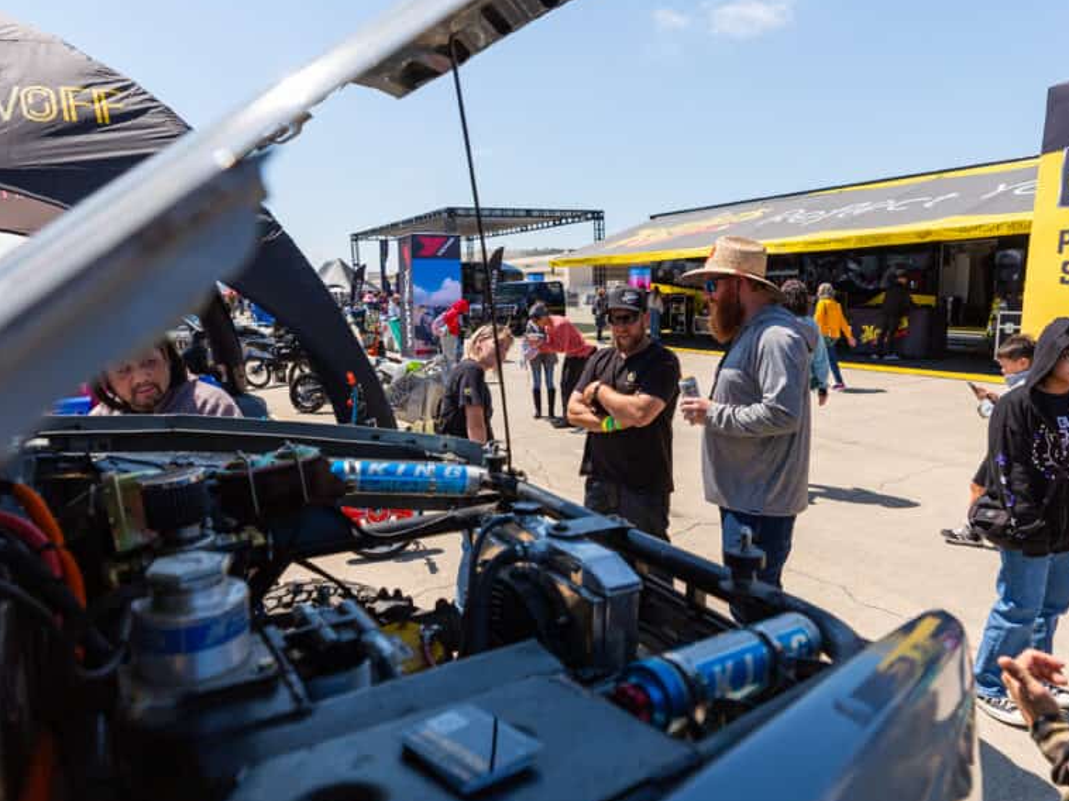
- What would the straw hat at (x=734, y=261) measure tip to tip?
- 38 centimeters
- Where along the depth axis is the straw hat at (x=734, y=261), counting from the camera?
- 394 centimeters
